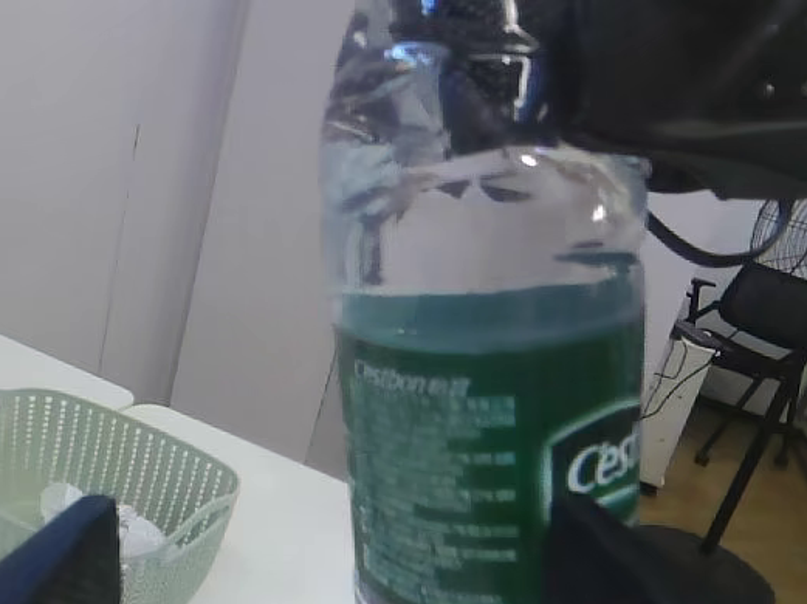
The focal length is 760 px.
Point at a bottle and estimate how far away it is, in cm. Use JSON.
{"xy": [484, 239], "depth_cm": 12.3}
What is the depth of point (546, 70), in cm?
12.6
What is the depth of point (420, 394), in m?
0.12
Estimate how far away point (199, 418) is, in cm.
204.8
